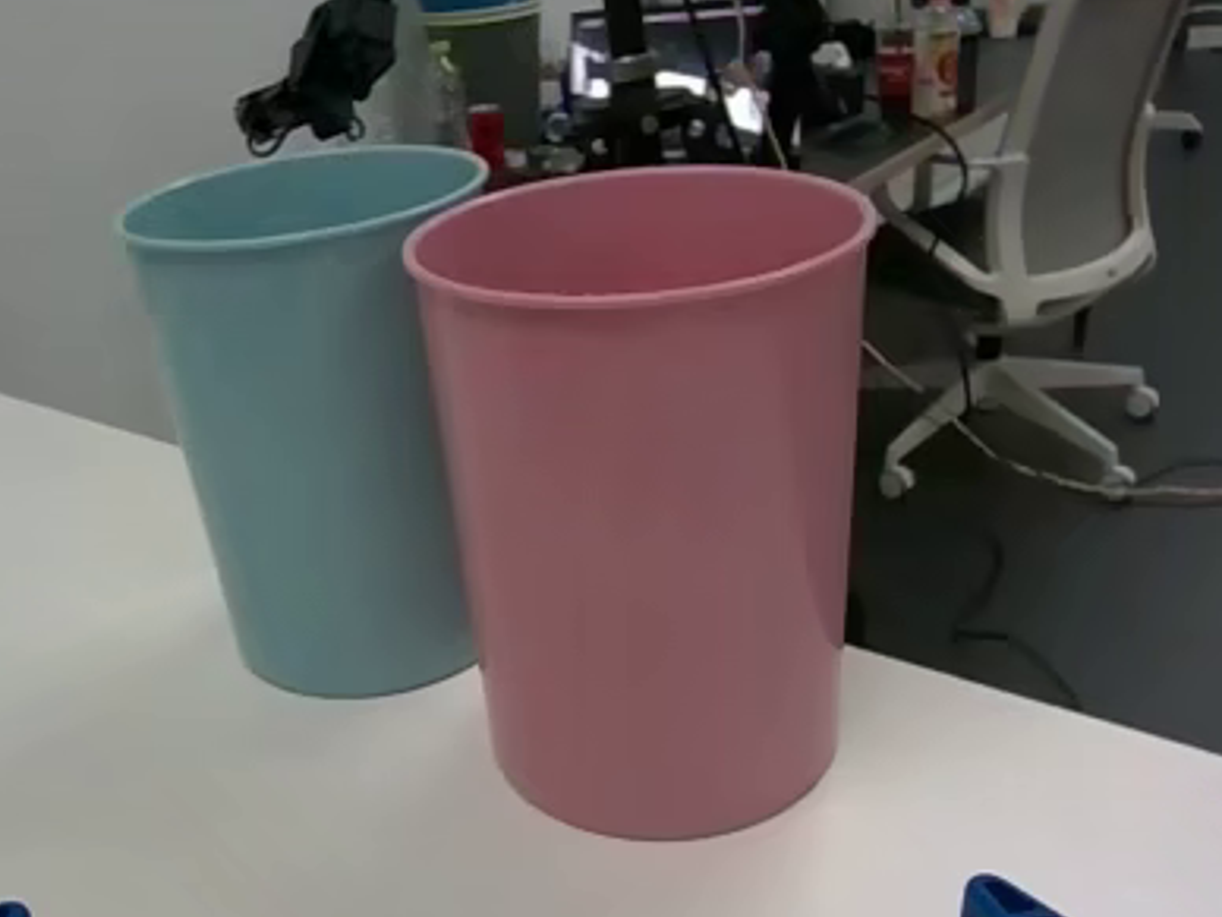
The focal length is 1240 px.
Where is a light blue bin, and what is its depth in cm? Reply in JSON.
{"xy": [291, 348], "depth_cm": 49.7}
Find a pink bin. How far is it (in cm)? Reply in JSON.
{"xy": [647, 436], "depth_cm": 38.9}
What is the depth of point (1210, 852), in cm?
44.6
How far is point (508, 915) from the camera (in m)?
0.459
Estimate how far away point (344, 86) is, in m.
1.005
